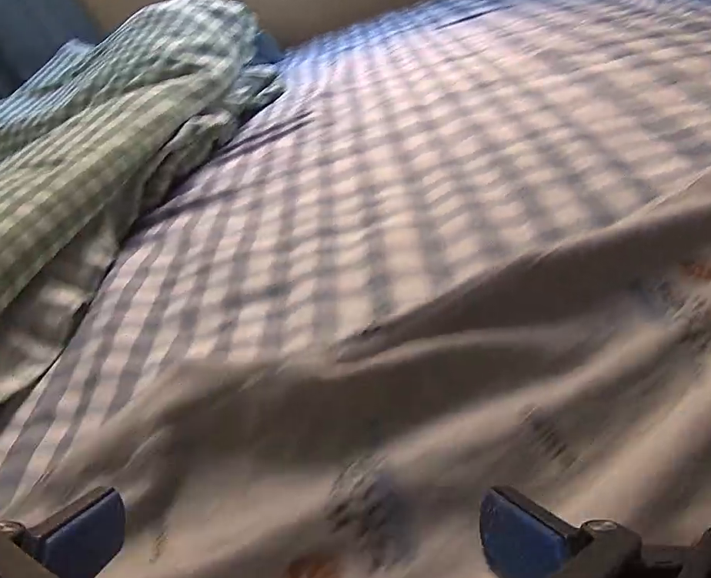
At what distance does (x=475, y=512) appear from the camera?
0.510 feet

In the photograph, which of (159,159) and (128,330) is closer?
(128,330)

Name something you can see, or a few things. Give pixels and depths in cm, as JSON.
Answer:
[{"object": "blue checked bed sheet", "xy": [451, 115], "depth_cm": 45.7}]

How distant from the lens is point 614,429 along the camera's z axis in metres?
0.16

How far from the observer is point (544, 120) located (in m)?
0.39

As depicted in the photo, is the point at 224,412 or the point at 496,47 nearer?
the point at 224,412

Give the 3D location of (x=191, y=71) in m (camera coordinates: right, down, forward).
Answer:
(-0.189, -0.265, 0.630)

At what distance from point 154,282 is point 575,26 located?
0.56 meters

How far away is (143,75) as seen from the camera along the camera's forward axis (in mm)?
616

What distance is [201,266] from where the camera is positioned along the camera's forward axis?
38.4cm

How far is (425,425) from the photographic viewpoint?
0.634 feet

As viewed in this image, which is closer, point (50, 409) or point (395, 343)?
point (395, 343)

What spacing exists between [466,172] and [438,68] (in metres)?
0.30

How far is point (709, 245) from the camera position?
0.710 feet

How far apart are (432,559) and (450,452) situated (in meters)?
0.04

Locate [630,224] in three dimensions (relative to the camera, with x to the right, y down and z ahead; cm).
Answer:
(11.8, -3.0, 22.5)

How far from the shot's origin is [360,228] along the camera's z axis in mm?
349

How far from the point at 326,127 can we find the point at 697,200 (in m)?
0.39
